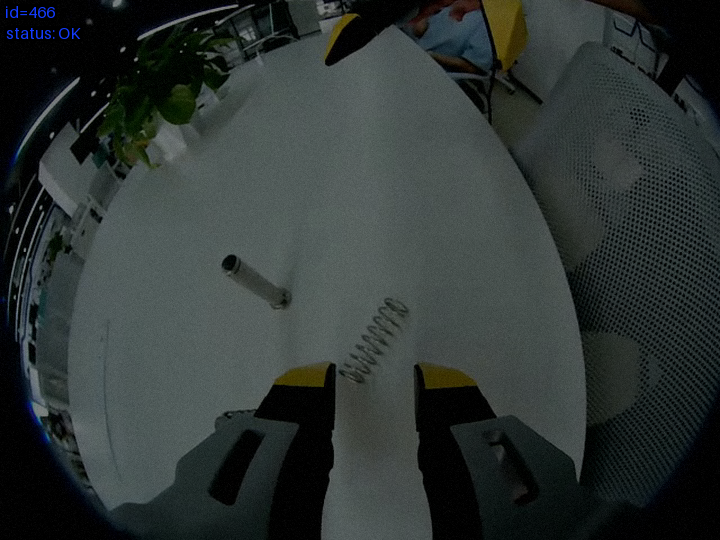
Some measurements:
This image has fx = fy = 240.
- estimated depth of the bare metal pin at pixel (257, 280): 12.3 centimetres
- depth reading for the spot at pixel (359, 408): 11.7 centimetres
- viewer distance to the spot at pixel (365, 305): 14.5 centimetres
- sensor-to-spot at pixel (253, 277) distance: 11.9 centimetres
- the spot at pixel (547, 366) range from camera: 10.5 centimetres
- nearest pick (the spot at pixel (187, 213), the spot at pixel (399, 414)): The spot at pixel (399, 414)
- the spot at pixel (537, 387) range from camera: 10.1 centimetres
